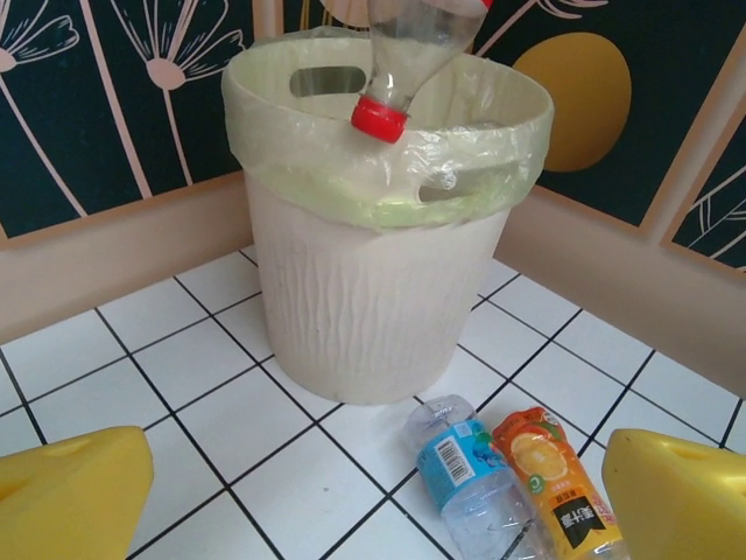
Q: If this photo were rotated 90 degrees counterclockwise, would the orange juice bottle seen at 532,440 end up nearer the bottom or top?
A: Top.
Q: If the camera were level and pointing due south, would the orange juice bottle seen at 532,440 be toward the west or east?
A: West.
